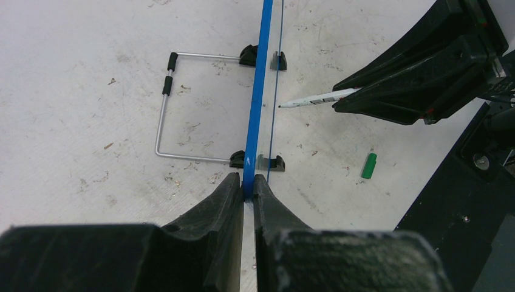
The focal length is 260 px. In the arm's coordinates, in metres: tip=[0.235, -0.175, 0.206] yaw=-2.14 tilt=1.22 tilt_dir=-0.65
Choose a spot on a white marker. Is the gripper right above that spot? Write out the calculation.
White marker: pixel (333, 97)
Where the gripper would land: (247, 179)
Gap right in the picture ≈ 0.100 m
Gap up in the picture ≈ 0.107 m
Picture right, in the arm's axes = (cos(yaw), sin(yaw)) = (cos(-2.14), sin(-2.14)) = (-0.539, -0.842)
Picture up, in the arm's axes = (-sin(yaw), cos(yaw)) = (0.842, -0.539)
Move = gap right × picture right + gap up × picture up = 0.100 × (-0.539, -0.842) + 0.107 × (0.842, -0.539) = (0.036, -0.142) m
New position = tip + move = (0.235, -0.175) + (0.036, -0.142) = (0.271, -0.317) m
Distance to move = √(0.036² + (-0.142)²) = 0.146 m
Lined up (within 0.02 m)? 0.146 ≥ 0.02, so no
